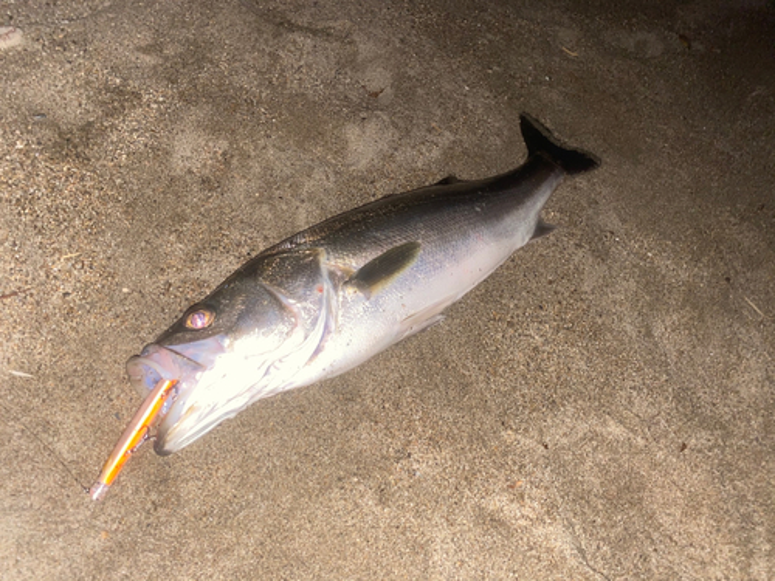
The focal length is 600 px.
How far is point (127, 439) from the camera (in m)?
0.502
